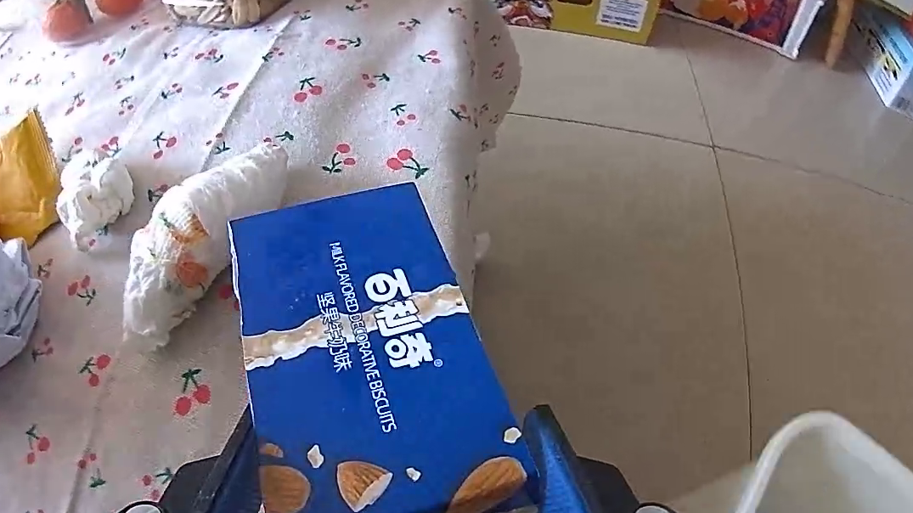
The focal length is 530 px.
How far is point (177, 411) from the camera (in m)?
0.170
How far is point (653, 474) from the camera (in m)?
0.437
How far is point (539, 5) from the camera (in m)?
0.710
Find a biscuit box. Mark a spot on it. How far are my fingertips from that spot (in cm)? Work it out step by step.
Where the fingertips would meet: at (406, 432), depth ~ 12.9 cm
Biscuit box: at (399, 470), depth ~ 10.0 cm
Ahead = object depth - fingertip depth = 10.0 - 12.9 = -2.9 cm
Right of the fingertips ~ -0.2 cm
Down from the fingertips ~ 0.0 cm
Distance = sqrt(ahead**2 + right**2 + down**2) = sqrt((-2.9)**2 + (-0.2)**2 + 0.0**2) = 2.9 cm
